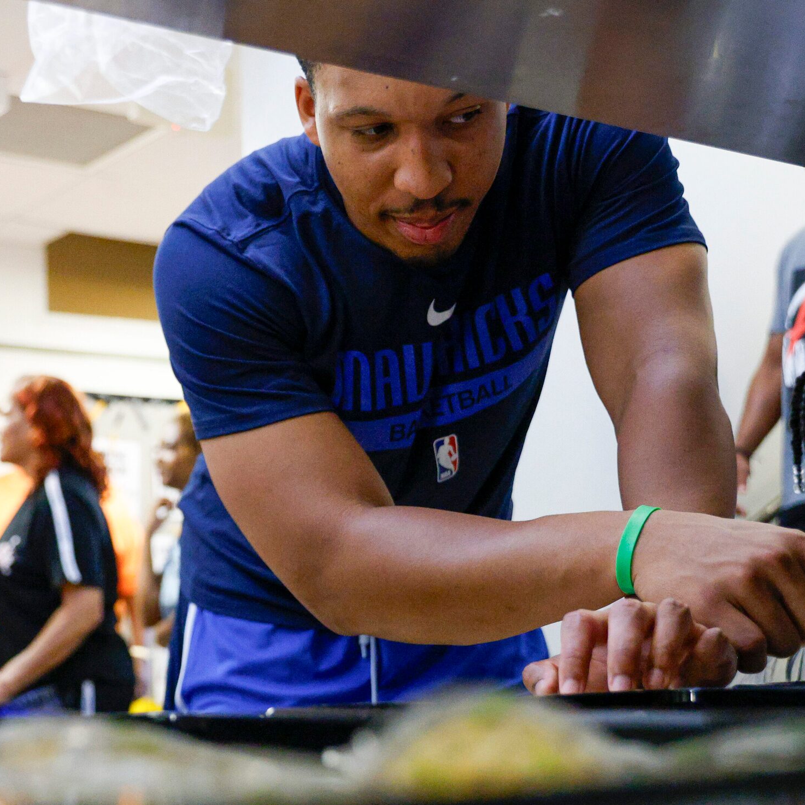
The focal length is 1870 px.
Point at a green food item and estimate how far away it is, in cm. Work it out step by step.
Pixel: (491, 751)
Edge pixels: (374, 757), (620, 748)
Size in the image = sqrt((620 - 374)^2 + (757 - 748)^2) = 246 px
Physical size: about 10.9 cm
Depth = focal length * physical size / size in the image = 1870 * 10.9 / 246 = 82.9 cm
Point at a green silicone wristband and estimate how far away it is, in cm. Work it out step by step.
Pixel: (631, 545)
Edge pixels: (622, 593), (642, 506)
Size in the image = sqrt((642 - 622)^2 + (593 - 506)^2) = 89 px
Physical size: about 6.5 cm
Depth = focal length * physical size / size in the image = 1870 * 6.5 / 89 = 136.6 cm
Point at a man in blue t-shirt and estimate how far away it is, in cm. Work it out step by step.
Pixel: (433, 410)
Edge pixels: (254, 157), (660, 680)
Size in the image = sqrt((660 - 254)^2 + (680 - 157)^2) = 662 px
Physical size: about 60.1 cm
Depth = focal length * physical size / size in the image = 1870 * 60.1 / 662 = 169.8 cm
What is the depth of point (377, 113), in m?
1.53
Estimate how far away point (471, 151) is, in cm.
156.6
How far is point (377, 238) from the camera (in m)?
1.69
